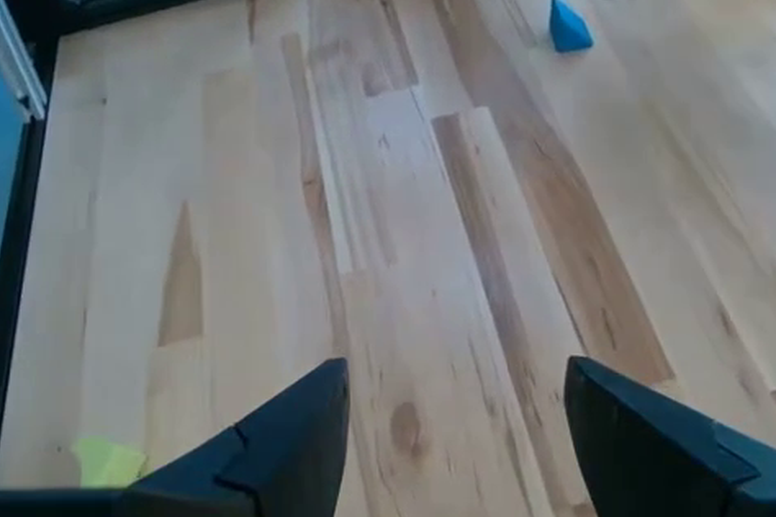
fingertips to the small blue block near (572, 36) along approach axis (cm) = 35.4
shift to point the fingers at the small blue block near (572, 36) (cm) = 11.0 to the right and 9.5 up
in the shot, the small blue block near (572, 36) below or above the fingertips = above
